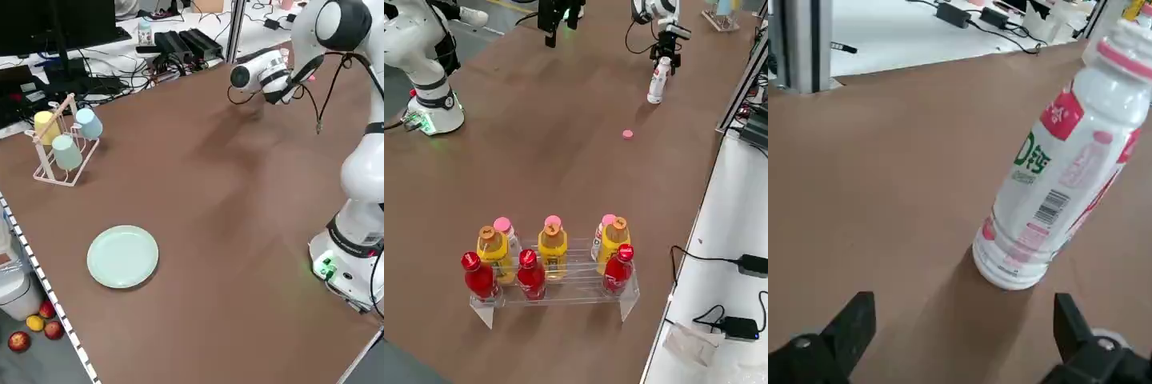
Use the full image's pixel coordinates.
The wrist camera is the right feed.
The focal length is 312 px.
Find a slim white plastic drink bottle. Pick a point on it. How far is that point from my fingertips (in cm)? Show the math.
Where the fingertips would meet: pixel (966, 297), depth ≈ 15.6 cm
Slim white plastic drink bottle: pixel (1062, 172), depth ≈ 18.2 cm
Forward = object depth - fingertip depth = 18.2 - 15.6 = 2.6 cm
Right of the fingertips ≈ 5.4 cm
Down from the fingertips ≈ -6.5 cm
Distance = sqrt(forward^2 + right^2 + down^2) = sqrt(2.6^2 + 5.4^2 + (-6.5)^2) = 8.8 cm
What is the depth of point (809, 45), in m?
0.32
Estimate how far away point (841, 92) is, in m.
0.39
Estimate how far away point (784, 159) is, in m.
0.28
